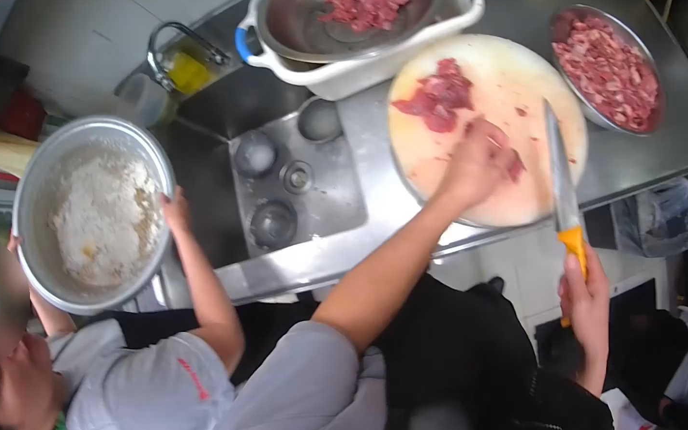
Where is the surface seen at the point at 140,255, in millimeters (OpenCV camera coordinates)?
(-551, 95, 661)

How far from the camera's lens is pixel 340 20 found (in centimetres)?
54.5

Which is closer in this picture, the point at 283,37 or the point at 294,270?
the point at 283,37

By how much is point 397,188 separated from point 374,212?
0.222 ft

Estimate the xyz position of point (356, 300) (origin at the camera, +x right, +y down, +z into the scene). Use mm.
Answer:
(14, 97, 331)

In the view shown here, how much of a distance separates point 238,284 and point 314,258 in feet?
0.726

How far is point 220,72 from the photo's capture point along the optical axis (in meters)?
0.720

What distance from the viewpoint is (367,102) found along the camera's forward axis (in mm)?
602

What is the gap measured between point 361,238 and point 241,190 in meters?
0.661

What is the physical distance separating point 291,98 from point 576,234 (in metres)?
1.015

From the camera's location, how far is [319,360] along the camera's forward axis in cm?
26.2

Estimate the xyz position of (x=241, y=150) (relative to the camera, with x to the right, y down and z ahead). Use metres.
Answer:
(-0.392, -0.248, 1.072)

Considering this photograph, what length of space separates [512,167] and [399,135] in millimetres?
195

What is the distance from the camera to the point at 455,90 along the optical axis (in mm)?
457

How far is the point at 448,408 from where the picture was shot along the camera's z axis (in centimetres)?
19.2

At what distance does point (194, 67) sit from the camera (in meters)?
0.683

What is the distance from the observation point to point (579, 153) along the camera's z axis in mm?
392

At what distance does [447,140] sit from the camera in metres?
0.471

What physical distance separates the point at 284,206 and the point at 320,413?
875 millimetres
